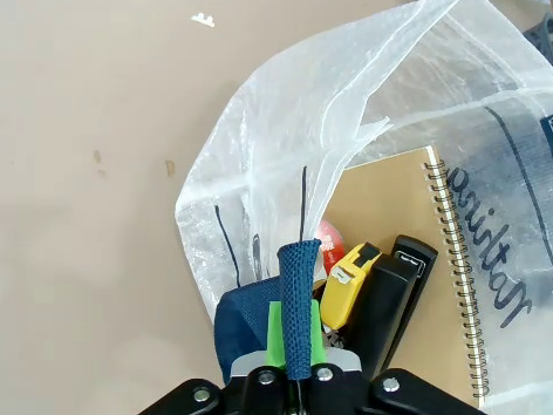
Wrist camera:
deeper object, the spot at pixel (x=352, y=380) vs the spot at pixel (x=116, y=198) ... The spot at pixel (x=116, y=198).
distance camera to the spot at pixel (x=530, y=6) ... 53.7 cm.
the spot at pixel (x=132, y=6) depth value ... 33.7 cm.
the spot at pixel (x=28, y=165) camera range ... 29.8 cm.
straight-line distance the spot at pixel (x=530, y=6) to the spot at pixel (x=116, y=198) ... 64.8 cm.
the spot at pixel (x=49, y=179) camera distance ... 30.4 cm.
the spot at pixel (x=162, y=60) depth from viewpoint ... 34.3 cm.
